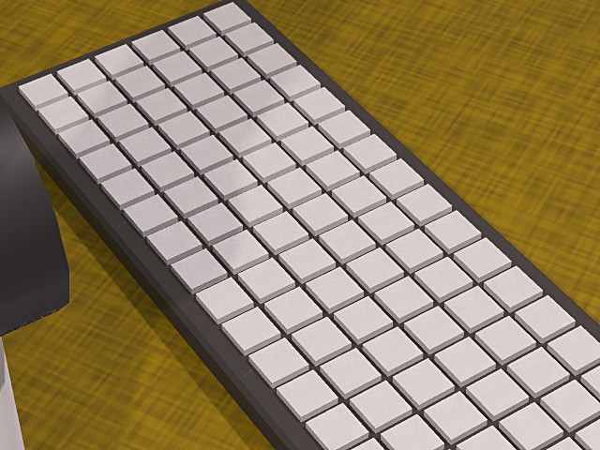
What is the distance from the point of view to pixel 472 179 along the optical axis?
69.0 centimetres

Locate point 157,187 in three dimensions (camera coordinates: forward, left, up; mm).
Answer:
(664, 59, 16)

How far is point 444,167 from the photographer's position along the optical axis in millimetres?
696

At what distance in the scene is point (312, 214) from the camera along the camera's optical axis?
2.127 feet

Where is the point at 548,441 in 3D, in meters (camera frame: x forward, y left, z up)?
(0.565, -0.087, -0.076)

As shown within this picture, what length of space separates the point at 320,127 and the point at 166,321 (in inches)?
4.52

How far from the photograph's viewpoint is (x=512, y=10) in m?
0.777

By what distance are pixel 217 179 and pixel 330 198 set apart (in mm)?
48

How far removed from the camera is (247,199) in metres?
0.655

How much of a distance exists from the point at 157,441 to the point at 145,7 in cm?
26.7

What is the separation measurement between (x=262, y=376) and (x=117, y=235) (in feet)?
0.313

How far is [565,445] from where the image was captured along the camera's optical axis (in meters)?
0.562

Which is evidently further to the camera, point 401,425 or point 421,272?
point 421,272

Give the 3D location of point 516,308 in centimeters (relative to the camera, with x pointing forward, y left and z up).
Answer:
(61.3, -8.2, -3.2)

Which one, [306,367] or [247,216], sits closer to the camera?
[306,367]

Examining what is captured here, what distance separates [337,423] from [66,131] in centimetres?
19.6

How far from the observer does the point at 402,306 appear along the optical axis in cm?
61.1

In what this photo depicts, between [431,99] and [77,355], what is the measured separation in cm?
21.1

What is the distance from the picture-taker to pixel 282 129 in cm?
68.6

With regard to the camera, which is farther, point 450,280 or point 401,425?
point 450,280

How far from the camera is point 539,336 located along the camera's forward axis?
0.600 meters
